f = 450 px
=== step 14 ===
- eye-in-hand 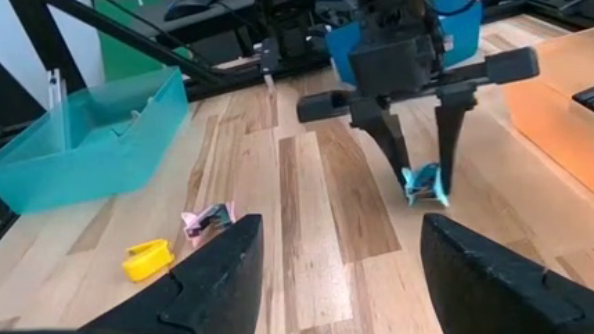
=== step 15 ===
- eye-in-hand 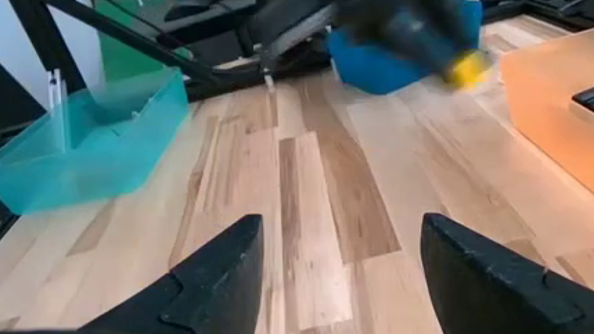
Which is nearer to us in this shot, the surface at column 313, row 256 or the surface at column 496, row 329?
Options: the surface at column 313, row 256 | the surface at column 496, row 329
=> the surface at column 496, row 329
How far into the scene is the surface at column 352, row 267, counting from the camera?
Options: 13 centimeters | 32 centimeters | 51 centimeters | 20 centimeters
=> 32 centimeters
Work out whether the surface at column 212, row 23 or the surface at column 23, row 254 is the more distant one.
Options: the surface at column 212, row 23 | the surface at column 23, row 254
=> the surface at column 212, row 23
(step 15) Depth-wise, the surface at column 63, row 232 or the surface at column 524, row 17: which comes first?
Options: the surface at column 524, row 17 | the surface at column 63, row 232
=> the surface at column 63, row 232
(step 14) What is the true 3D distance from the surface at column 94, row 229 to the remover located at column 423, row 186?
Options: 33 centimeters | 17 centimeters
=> 33 centimeters
